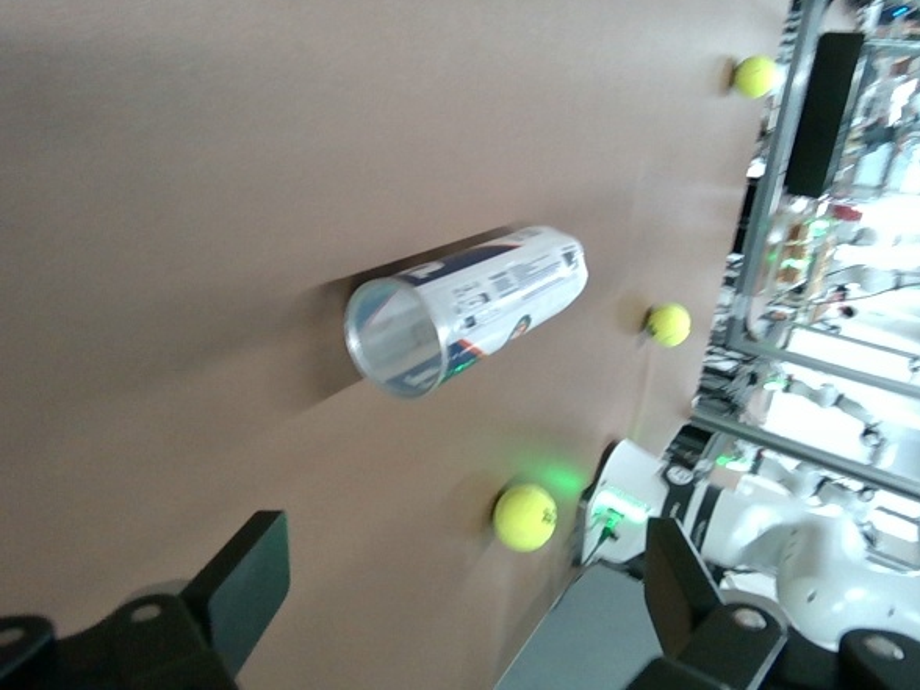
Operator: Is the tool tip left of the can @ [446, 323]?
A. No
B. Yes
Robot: A.
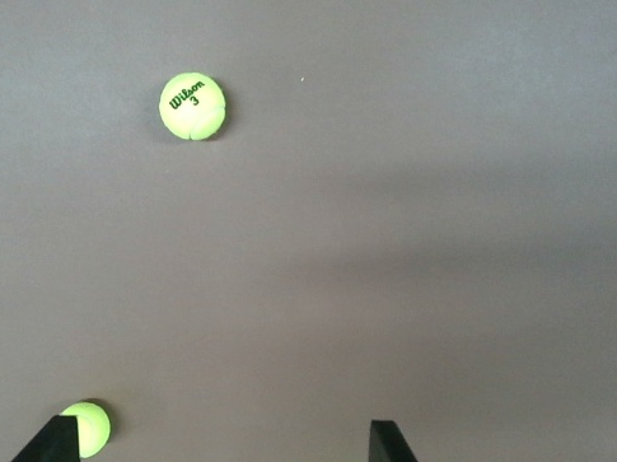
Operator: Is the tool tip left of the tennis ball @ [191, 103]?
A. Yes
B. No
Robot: B.
